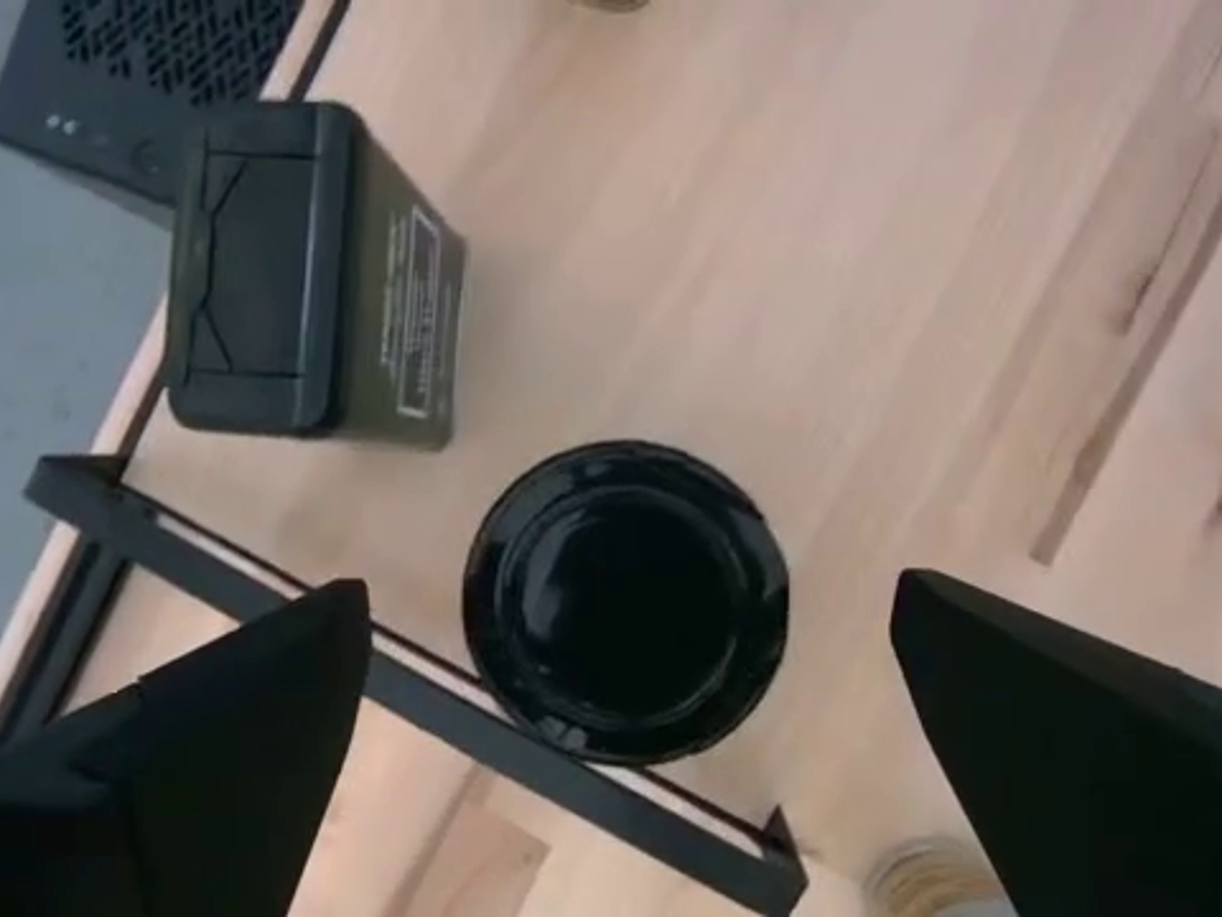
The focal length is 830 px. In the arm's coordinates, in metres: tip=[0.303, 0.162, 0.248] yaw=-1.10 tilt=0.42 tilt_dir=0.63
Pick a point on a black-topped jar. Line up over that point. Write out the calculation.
Black-topped jar: at (625, 576)
Going straight down, the gripper lands at: (648, 609)
Error right in the image ≈ -0.004 m
Error up in the image ≈ 0.004 m
Image right, in the arm's axes = (cos(yaw), sin(yaw)) = (cos(-1.10), sin(-1.10)) = (0.454, -0.891)
Image up, in the arm's axes = (-sin(yaw), cos(yaw)) = (0.891, 0.454)
Move = error right × image right + error up × image up = -0.004 × (0.454, -0.891) + 0.004 × (0.891, 0.454) = (0.002, 0.005) m
Target = tip + move = (0.303, 0.162) + (0.002, 0.005) = (0.305, 0.167) m
Length of the move = √(0.002² + 0.005²) = 0.005 m
Already lined up (within 0.02 m)? 0.005 < 0.02, so yes
